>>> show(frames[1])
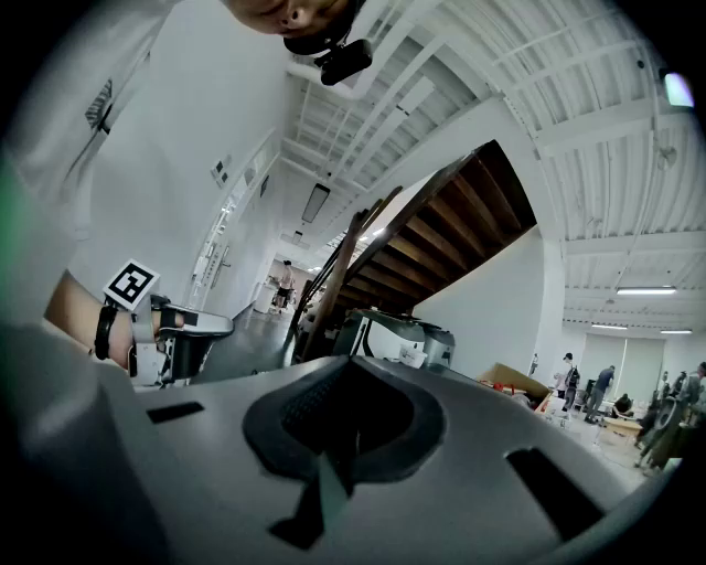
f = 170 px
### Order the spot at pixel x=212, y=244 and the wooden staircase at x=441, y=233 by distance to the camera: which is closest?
Should be the spot at pixel x=212, y=244.

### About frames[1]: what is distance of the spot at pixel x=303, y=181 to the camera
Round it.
Roughly 8 ft.

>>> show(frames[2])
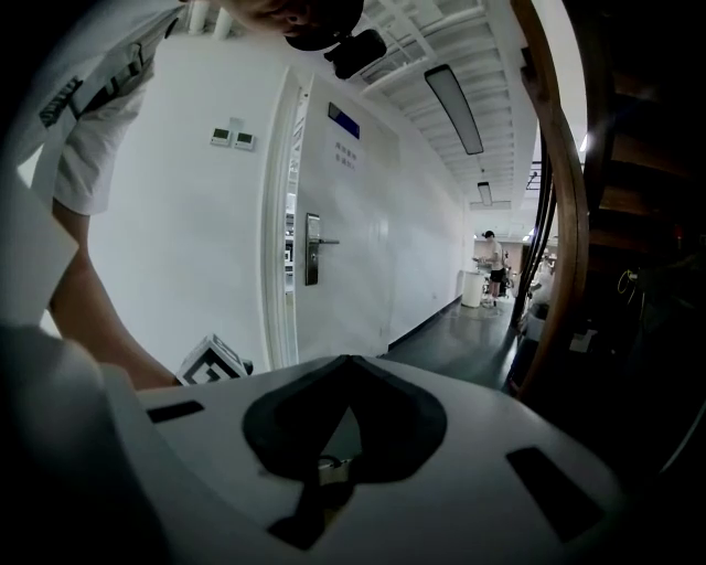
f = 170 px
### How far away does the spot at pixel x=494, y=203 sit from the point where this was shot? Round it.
The spot at pixel x=494, y=203 sits about 10 ft away.

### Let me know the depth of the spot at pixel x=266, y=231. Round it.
Approximately 2 ft.

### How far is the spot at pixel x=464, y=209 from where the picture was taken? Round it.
The spot at pixel x=464, y=209 sits about 10 ft away.

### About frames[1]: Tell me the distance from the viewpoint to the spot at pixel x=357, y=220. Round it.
Looks like 8 ft.

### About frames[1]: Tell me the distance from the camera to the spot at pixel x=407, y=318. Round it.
4 ft, roughly.

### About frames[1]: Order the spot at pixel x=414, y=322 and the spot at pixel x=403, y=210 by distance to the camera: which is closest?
It's the spot at pixel x=414, y=322.

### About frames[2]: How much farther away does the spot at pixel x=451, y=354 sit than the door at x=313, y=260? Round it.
About 2 ft further away.

